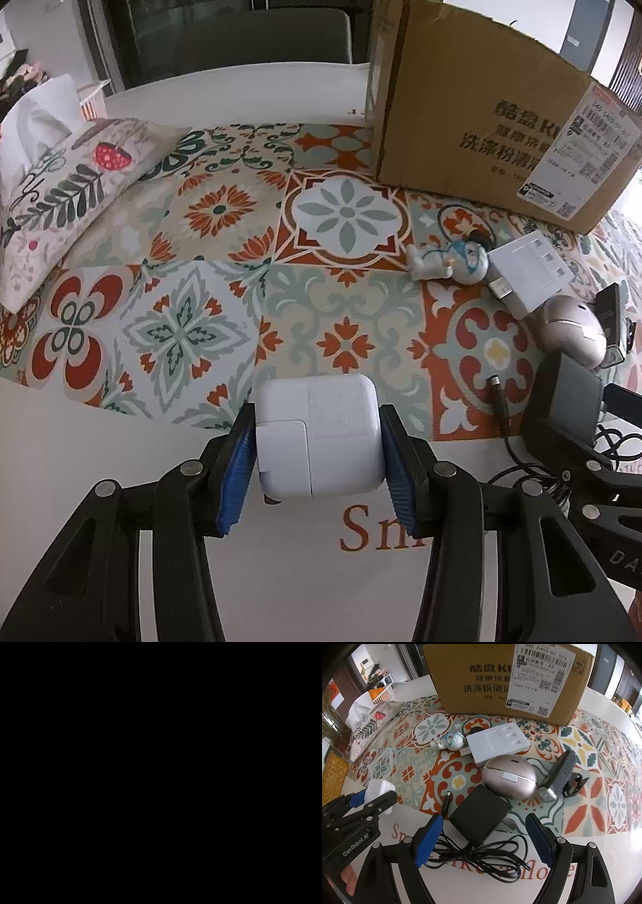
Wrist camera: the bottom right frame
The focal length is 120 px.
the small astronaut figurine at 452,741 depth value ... 0.154m.
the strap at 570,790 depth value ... 0.120m.
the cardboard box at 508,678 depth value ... 0.120m.
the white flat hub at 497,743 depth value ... 0.153m.
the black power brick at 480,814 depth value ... 0.111m.
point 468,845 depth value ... 0.112m.
